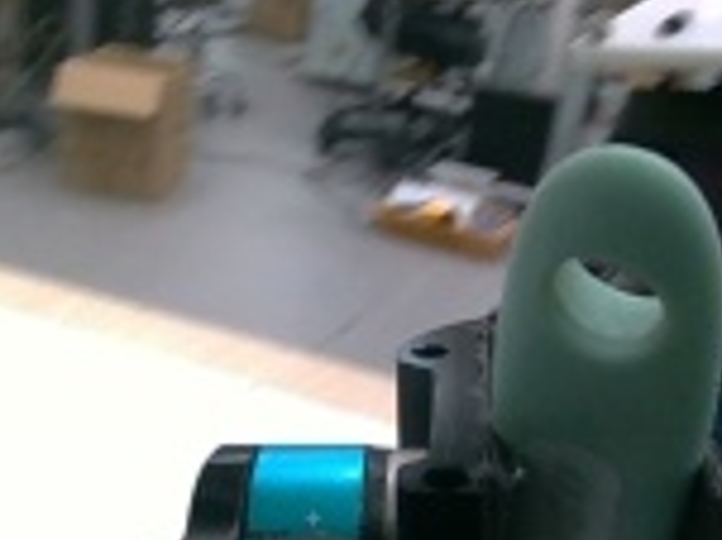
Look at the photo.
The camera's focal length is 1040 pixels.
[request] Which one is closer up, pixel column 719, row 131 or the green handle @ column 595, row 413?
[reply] Measured from the camera, the closer of pixel column 719, row 131 and the green handle @ column 595, row 413 is the green handle @ column 595, row 413.
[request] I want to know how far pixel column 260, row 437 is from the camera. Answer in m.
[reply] The distance between the lens and pixel column 260, row 437 is 0.54 meters.
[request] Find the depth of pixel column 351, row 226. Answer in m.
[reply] The distance between the camera and pixel column 351, row 226 comes out to 3.11 meters.
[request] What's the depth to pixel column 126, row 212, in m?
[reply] The depth at pixel column 126, row 212 is 2.90 meters.
